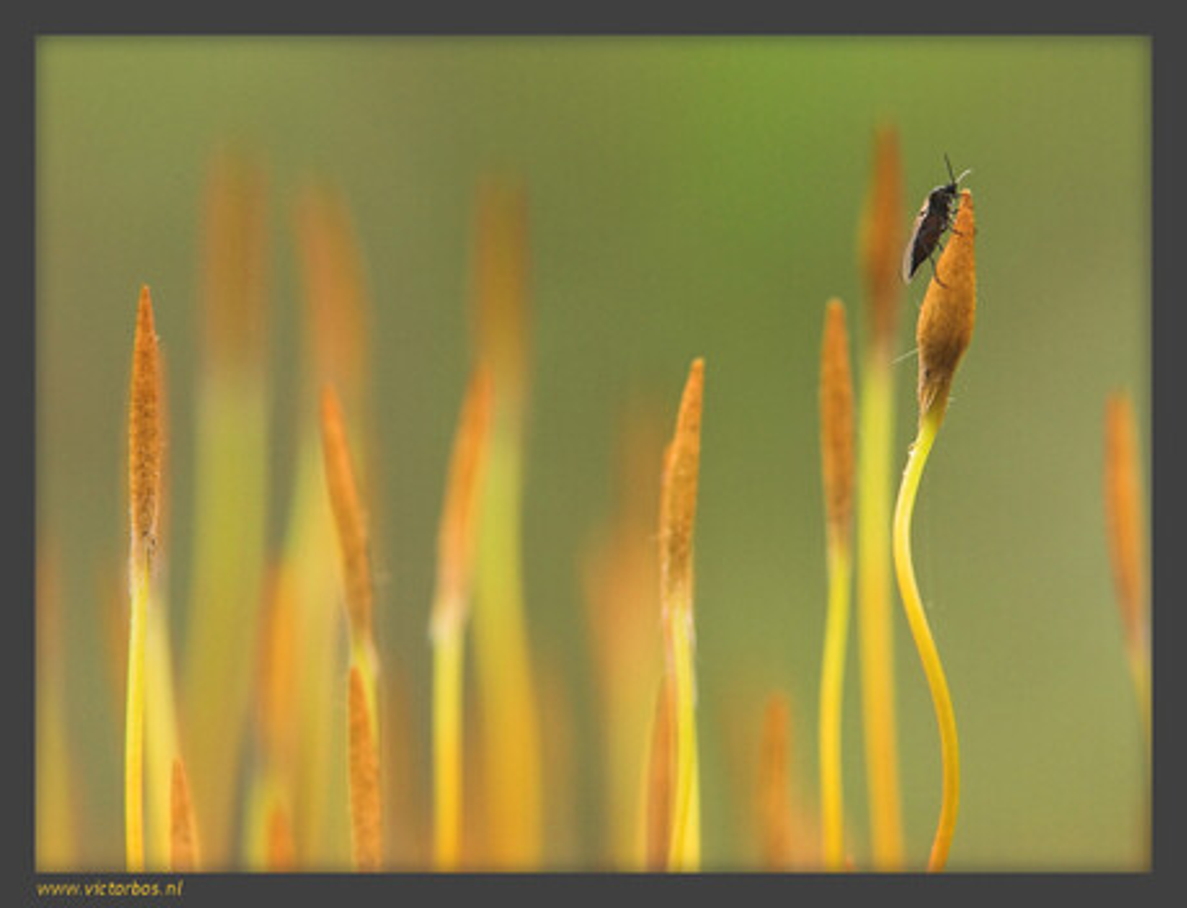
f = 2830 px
> Quick one: depth of the orange-brown capsule tip @ (x=948, y=310) (inches)? Number only.
1.9
